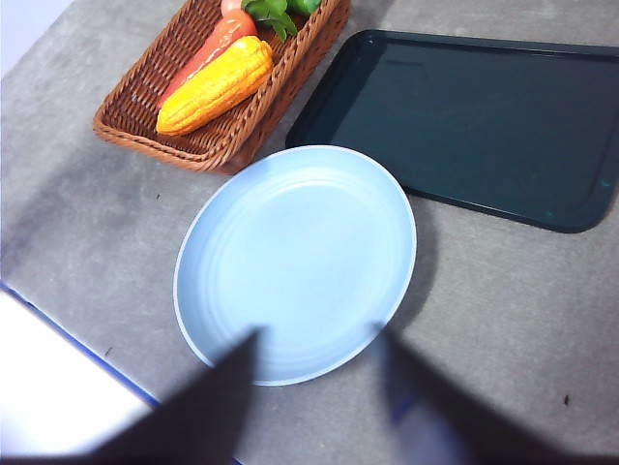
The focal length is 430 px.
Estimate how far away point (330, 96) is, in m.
0.426
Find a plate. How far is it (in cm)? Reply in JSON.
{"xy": [300, 249], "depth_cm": 35.7}
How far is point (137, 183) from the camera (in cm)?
47.4
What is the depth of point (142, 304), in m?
0.393
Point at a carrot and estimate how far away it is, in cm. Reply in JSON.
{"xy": [237, 24], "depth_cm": 46.6}
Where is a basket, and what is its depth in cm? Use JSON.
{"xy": [224, 145], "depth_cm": 36.1}
